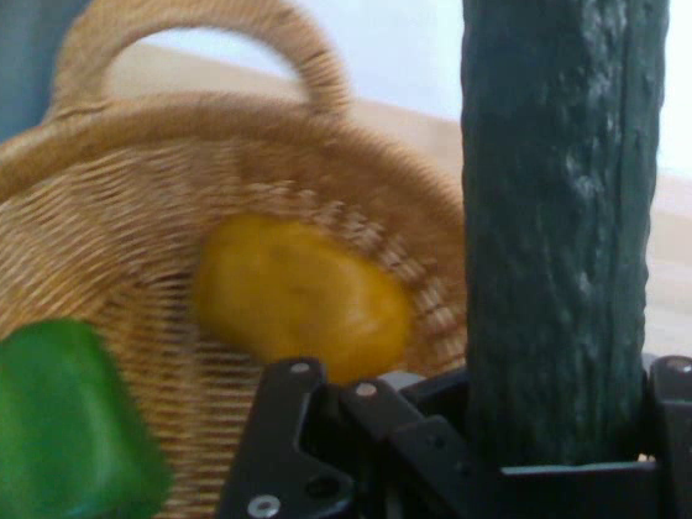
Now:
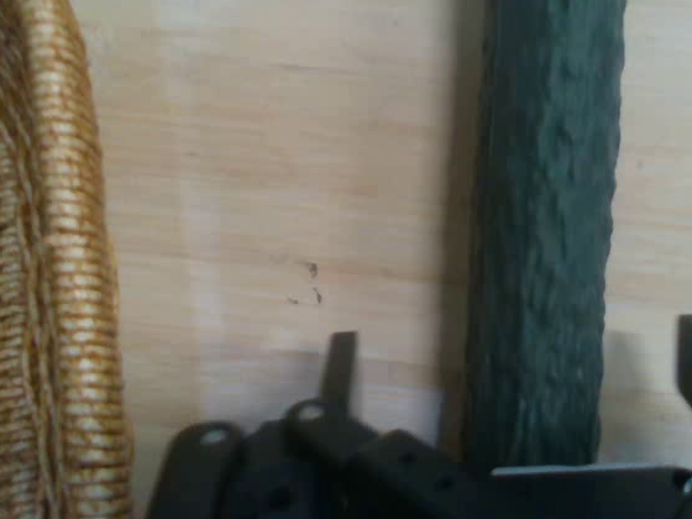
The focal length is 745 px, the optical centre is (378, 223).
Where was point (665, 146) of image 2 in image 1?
out of view
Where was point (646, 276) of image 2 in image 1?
out of view
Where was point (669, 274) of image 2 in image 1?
out of view
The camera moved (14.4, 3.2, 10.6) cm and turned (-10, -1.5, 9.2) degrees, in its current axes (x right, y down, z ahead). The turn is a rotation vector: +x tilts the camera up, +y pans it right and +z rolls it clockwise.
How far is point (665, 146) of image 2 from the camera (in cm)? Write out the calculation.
In image 1: out of view, so can't triangulate
Estimated depth ~ 23.3 cm
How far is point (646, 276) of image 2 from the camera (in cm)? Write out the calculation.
In image 1: out of view, so can't triangulate
Estimated depth ~ 22.7 cm
